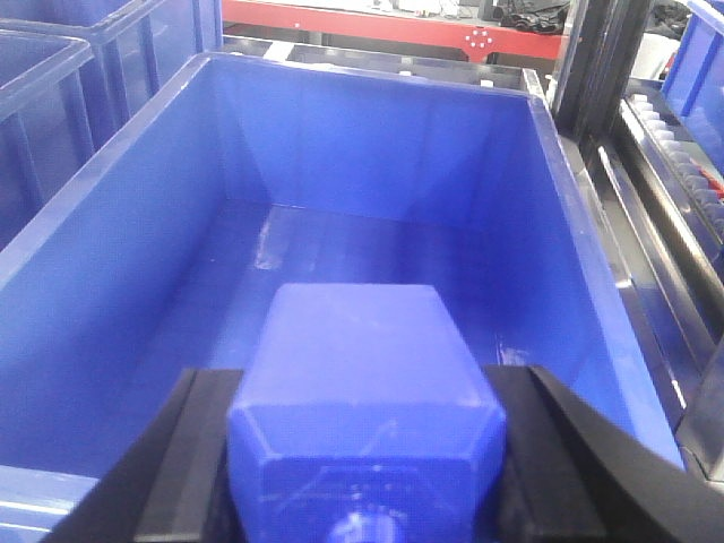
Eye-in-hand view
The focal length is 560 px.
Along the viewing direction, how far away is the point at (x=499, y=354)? About 0.503 meters.
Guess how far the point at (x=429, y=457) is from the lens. Roughly 0.072 meters.
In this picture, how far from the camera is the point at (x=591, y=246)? 0.369 meters, roughly.
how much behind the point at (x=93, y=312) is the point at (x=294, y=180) Just about 0.244 meters.
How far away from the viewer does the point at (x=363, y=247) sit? Roughly 0.608 meters.
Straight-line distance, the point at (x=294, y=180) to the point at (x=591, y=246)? roughly 0.357 meters
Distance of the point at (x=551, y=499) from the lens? The camera is 0.072 meters from the point at (x=551, y=499).
